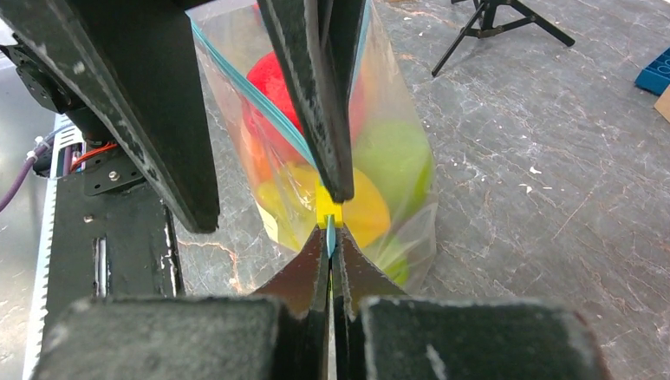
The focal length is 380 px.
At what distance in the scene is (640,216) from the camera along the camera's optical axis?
32.8cm

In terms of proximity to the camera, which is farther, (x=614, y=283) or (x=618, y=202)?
(x=618, y=202)

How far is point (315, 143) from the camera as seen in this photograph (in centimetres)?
9.1

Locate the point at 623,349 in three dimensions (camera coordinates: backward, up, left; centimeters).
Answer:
(-26.8, -11.5, -20.8)

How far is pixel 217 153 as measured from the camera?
0.430 metres

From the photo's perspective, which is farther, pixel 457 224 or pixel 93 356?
pixel 457 224

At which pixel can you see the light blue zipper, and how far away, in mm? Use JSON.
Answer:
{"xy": [329, 234], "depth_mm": 126}

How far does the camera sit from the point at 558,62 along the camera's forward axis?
18.15 inches

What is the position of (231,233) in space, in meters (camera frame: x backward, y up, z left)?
(-0.363, -0.042, 0.100)

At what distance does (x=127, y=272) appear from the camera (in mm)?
348

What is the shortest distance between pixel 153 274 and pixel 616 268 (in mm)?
399

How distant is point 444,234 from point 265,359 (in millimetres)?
325

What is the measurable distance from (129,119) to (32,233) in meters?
0.404

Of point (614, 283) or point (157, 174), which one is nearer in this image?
point (157, 174)

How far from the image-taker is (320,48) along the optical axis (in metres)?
0.086

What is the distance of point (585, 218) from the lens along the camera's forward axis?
1.091 feet

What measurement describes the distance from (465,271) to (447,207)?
64 millimetres

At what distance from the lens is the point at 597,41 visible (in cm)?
47.7
